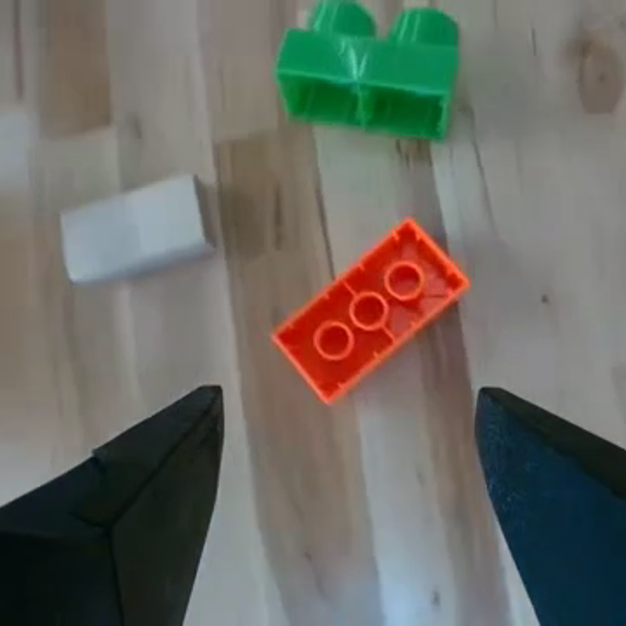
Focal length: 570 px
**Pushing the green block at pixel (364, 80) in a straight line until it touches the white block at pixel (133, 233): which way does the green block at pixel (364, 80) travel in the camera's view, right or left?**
Left

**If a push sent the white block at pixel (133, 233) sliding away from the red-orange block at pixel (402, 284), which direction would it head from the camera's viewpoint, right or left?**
Left

